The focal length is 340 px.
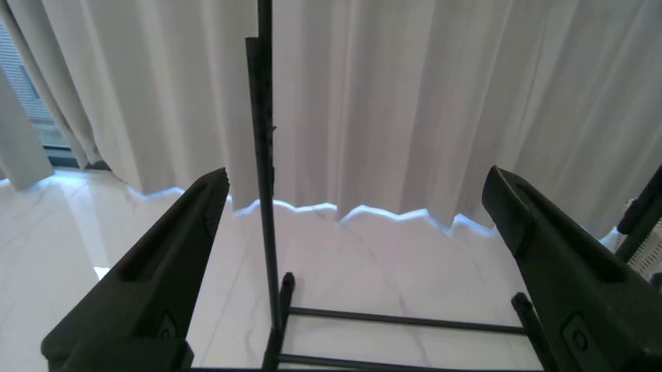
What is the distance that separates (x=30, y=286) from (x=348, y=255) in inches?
38.20

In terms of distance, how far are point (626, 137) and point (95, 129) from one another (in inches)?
77.28

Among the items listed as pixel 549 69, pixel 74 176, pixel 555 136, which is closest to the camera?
pixel 549 69

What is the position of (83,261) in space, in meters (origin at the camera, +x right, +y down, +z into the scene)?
(-0.798, 0.241, 1.068)

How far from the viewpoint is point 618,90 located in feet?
3.473

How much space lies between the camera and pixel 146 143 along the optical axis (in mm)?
1290

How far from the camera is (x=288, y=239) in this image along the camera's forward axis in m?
1.228

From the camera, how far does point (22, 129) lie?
1.327m

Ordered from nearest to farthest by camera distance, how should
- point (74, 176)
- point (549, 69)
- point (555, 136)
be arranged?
point (549, 69) → point (555, 136) → point (74, 176)

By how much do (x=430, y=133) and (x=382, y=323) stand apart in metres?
0.664

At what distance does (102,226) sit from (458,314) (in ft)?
4.117

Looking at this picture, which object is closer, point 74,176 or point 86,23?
point 86,23

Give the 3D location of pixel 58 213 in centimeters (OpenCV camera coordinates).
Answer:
(-103.2, 9.8, 125.3)

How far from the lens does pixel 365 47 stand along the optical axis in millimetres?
1050

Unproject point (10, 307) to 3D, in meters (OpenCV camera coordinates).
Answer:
(-0.883, 0.331, 0.913)

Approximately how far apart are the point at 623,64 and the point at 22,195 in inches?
86.33

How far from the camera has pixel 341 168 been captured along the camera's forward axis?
123.3 cm

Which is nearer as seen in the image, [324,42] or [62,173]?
[324,42]

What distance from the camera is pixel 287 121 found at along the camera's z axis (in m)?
1.201

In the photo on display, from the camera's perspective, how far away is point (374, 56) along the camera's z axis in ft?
3.504

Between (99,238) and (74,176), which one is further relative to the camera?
(74,176)

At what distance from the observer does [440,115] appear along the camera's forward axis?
1160mm

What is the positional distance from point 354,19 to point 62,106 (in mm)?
1172
